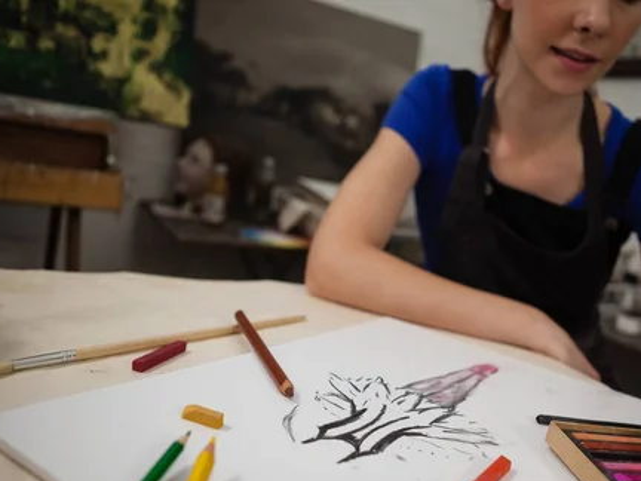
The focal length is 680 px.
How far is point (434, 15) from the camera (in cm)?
193.6
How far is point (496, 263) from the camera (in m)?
0.814
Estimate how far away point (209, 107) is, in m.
1.608
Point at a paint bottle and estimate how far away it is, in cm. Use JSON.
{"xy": [264, 190], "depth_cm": 169.6}
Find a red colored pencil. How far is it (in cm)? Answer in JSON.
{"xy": [264, 355], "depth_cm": 47.8}
